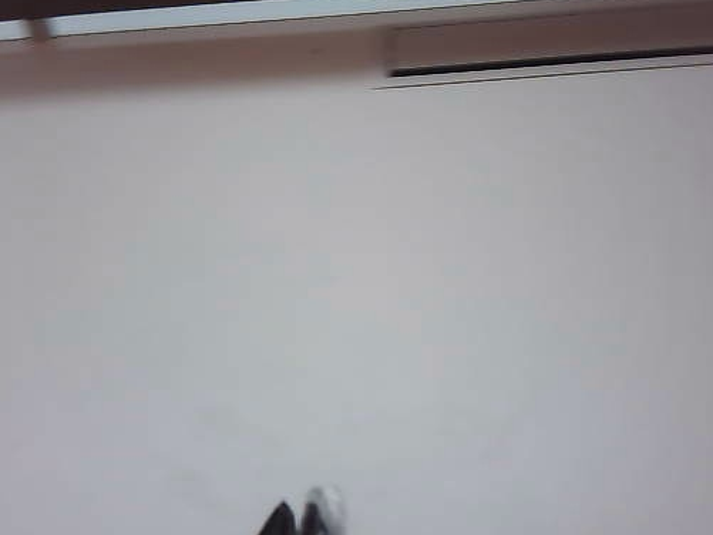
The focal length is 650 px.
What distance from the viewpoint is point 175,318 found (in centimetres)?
29.5

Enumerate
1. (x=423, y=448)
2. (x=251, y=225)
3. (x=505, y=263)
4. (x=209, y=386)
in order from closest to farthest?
(x=423, y=448), (x=209, y=386), (x=505, y=263), (x=251, y=225)

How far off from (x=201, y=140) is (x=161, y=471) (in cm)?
24.7

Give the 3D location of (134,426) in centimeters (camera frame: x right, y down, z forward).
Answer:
(-8.5, 6.1, 25.0)

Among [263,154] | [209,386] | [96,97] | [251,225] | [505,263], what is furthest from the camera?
[96,97]

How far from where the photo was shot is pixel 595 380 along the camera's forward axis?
0.247m

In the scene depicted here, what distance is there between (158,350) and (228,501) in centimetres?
8.3

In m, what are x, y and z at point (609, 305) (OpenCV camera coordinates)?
(0.108, 0.016, 0.277)

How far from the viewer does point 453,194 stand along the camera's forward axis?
35.0 centimetres

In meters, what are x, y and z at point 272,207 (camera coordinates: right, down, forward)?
(-0.046, -0.033, 0.356)

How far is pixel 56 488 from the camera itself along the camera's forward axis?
23.2 cm

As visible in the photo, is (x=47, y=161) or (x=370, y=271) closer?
(x=370, y=271)

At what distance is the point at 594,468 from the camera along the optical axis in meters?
0.219

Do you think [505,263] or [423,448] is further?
[505,263]

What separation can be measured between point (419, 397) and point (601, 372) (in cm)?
7.1

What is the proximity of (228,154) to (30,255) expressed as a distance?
0.128 m

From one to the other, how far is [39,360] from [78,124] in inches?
9.03

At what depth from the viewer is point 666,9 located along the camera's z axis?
52.0 cm

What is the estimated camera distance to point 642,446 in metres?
0.224

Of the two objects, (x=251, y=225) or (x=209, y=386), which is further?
(x=251, y=225)

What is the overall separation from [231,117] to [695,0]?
392 mm

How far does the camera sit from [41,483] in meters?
0.234

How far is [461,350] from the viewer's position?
0.867 feet
